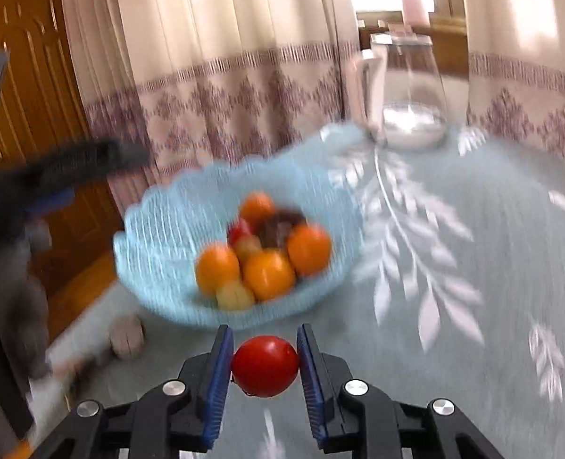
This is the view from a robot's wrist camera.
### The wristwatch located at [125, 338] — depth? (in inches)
Approx. 8.1 inches

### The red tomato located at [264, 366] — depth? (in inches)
Approx. 3.9 inches

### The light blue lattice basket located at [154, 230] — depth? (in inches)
Approx. 10.8 inches

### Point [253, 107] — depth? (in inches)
Approx. 31.3 inches

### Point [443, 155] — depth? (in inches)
Approx. 16.0 inches

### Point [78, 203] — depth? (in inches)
Approx. 57.3 inches

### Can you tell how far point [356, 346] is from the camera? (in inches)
Approx. 7.5 inches

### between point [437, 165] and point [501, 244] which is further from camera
Point [437, 165]

